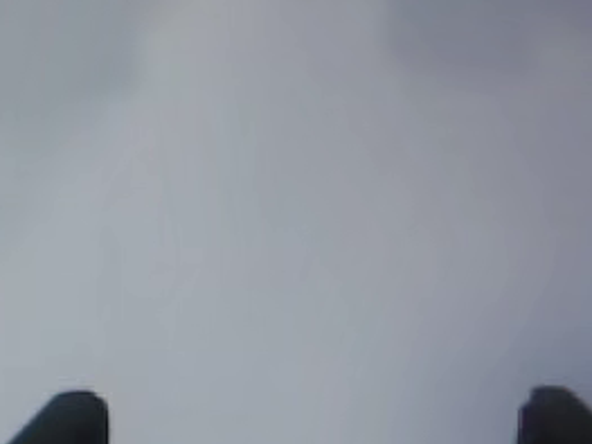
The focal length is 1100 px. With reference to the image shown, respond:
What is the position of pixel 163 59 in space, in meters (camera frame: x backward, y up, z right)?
(-0.223, 0.033, -0.027)

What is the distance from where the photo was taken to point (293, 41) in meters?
0.227

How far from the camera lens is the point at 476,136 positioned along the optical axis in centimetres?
23.8

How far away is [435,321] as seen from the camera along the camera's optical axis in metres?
0.246

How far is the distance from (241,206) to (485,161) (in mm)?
54

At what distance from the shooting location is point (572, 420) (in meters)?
0.110

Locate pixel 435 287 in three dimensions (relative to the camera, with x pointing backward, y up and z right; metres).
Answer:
(-0.244, -0.014, 0.031)

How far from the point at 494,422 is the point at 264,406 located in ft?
0.175

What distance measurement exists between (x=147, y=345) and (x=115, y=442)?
0.073 feet

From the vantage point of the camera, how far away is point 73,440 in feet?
0.344

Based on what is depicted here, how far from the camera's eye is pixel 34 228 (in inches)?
8.90

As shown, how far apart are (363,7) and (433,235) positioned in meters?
0.052

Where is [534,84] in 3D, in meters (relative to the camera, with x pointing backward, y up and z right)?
(-0.238, 0.030, 0.051)

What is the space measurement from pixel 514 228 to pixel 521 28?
44 millimetres

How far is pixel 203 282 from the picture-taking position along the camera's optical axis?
235 mm

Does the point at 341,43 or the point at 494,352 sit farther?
the point at 494,352

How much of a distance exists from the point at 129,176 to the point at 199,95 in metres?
0.022

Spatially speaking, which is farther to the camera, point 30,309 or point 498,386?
point 498,386

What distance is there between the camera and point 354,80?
23.1cm

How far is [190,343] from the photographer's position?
0.237 meters
